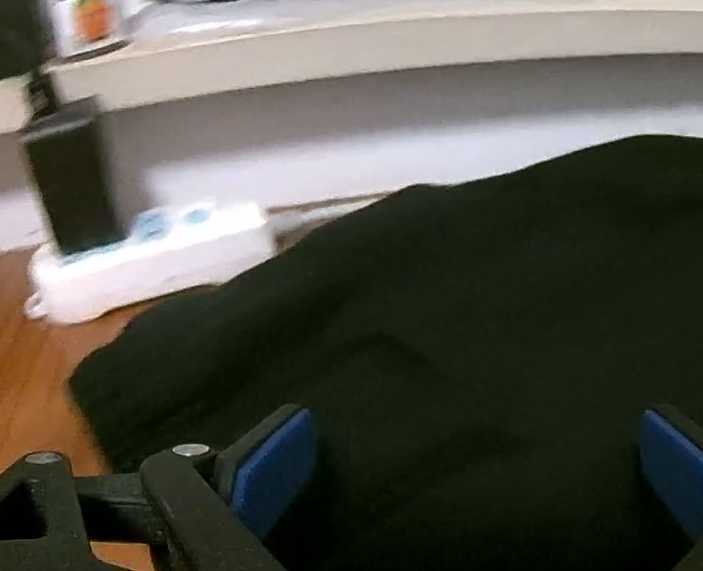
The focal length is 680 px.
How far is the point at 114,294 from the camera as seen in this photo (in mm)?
322

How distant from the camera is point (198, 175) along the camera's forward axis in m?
0.393

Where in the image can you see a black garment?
(601, 286)

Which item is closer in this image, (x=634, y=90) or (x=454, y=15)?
(x=454, y=15)

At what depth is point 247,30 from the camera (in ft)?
1.047

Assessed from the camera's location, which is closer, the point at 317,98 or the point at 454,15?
the point at 454,15

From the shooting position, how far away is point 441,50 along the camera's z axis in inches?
12.97

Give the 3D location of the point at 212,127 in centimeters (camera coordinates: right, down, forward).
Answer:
(-8.2, -8.9, 38.1)

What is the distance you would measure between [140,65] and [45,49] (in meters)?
0.055

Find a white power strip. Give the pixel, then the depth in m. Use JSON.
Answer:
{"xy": [149, 259], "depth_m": 0.322}

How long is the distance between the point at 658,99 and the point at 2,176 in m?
0.422

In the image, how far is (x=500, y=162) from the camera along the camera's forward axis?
0.409 meters

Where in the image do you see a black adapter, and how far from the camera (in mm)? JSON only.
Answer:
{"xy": [72, 178], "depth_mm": 302}

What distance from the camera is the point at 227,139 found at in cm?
38.5

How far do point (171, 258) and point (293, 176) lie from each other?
10.6 cm

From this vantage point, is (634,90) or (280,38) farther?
(634,90)

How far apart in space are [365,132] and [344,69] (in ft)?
0.217

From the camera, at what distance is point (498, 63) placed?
38.0 cm

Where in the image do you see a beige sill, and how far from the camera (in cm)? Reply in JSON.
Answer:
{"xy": [556, 33], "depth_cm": 32.9}

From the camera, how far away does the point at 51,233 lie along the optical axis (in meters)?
0.312

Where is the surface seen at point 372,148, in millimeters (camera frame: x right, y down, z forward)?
(12, -81, 397)
